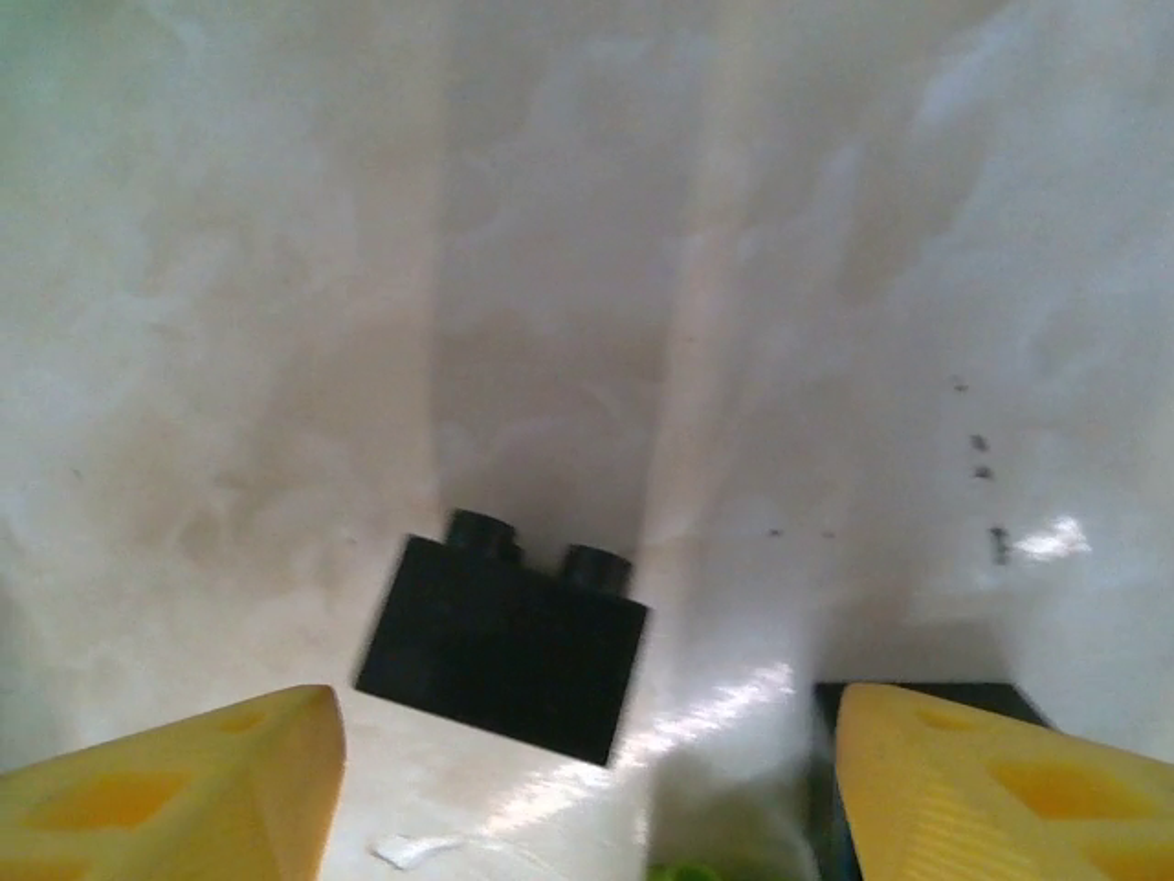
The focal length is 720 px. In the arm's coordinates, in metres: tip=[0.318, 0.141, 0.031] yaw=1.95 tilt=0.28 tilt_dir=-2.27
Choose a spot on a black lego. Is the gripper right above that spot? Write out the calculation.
Black lego: pixel (501, 643)
Spot straight below the gripper: (592, 720)
Gap right in the image ≈ -0.010 m
Gap up in the image ≈ 0.014 m
Image right, in the arm's axes = (cos(yaw), sin(yaw)) = (cos(1.95), sin(1.95)) = (-0.370, 0.929)
Image up, in the arm's axes = (-sin(yaw), cos(yaw)) = (-0.929, -0.370)
Move = gap right * image right + gap up * image up = -0.010 * (-0.370, 0.929) + 0.014 * (-0.929, -0.370) = (-0.009, -0.014) m
Target = tip + move = (0.318, 0.141) + (-0.009, -0.014) = (0.309, 0.127) m
Length of the move = sqrt((-0.009)^2 + (-0.014)^2) = 0.017 m
Lined up (within 0.02 m)? 0.017 < 0.02, so yes
